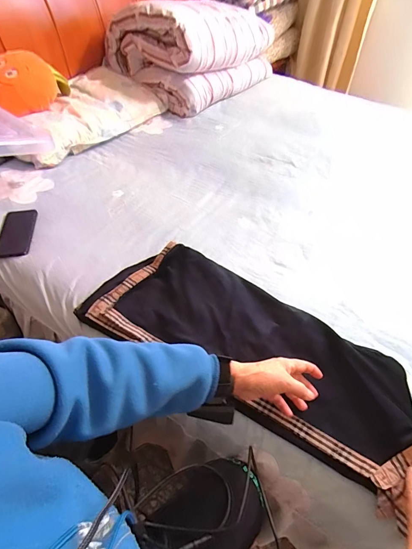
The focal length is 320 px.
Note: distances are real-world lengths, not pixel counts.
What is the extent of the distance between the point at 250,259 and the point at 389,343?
36.3 cm

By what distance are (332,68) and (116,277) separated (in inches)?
85.52

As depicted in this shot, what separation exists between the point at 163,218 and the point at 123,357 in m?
0.584

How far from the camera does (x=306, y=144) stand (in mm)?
1223

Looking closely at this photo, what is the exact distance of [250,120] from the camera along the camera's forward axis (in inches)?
54.57

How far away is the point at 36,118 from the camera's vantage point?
1119mm

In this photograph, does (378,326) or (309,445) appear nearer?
(309,445)

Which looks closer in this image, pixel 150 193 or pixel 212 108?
pixel 150 193

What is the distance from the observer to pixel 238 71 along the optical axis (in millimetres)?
1547

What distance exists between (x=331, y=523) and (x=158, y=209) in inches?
32.45

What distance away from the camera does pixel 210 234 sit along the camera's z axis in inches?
33.80

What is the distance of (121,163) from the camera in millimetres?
1137

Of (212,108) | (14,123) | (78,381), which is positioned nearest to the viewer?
(78,381)

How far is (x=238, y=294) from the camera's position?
654mm

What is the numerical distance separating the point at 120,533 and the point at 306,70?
105.44 inches

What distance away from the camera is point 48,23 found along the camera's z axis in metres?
1.642

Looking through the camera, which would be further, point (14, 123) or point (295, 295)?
point (14, 123)

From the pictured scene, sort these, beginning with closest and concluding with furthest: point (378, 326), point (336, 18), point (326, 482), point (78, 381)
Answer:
point (78, 381) → point (326, 482) → point (378, 326) → point (336, 18)

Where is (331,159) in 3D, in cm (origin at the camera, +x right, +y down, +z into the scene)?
(45.1, -41.3, 115.0)

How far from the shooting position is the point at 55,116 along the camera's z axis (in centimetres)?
114.6

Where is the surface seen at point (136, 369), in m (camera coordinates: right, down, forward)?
(-0.085, 0.117, 0.385)

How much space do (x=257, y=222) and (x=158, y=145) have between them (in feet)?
1.801

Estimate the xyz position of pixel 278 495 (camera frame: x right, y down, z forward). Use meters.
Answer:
(0.126, 0.385, 0.523)
